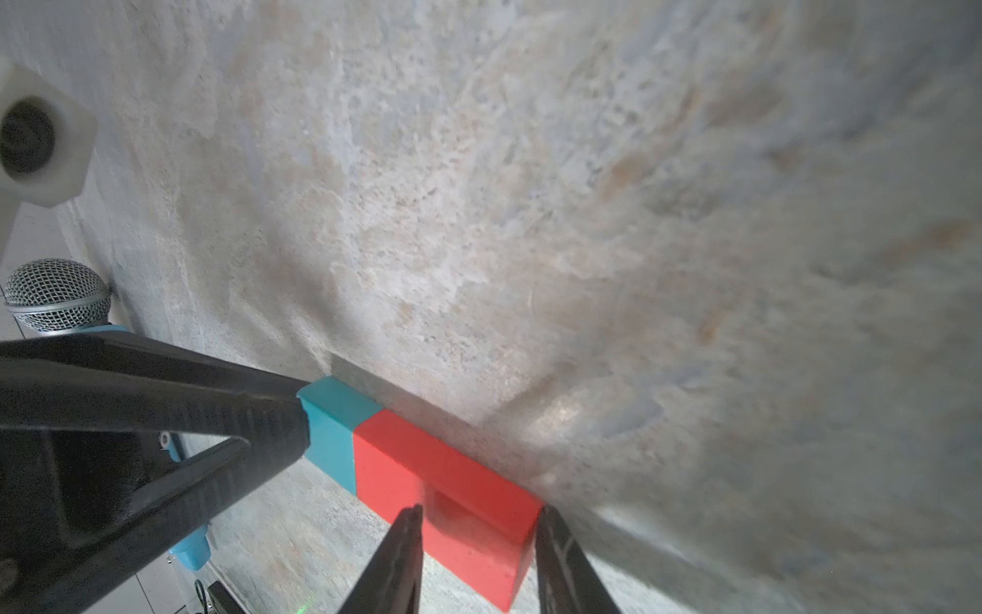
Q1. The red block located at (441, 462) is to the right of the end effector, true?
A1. No.

